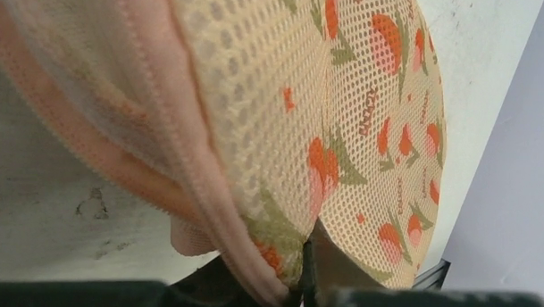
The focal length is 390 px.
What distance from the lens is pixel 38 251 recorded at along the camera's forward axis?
13.8 cm

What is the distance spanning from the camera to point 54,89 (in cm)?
7.8

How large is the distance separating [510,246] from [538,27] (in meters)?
0.38

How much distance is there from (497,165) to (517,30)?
236mm

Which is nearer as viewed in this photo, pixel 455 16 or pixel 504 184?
pixel 455 16

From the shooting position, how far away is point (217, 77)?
74mm

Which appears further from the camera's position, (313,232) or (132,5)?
(313,232)

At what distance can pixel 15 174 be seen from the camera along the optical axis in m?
0.13

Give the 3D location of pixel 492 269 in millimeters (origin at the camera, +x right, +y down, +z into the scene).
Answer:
(391, 205, 640)

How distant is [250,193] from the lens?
0.261 ft

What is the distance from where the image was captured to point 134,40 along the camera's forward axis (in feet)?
0.21

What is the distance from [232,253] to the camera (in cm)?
7.8

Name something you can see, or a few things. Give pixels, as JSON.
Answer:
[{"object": "bag", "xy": [323, 87]}]

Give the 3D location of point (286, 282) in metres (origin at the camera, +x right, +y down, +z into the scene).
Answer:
(0.003, 0.029, 0.086)

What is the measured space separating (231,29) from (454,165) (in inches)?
19.50

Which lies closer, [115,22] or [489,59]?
[115,22]

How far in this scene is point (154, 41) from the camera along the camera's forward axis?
0.07 metres
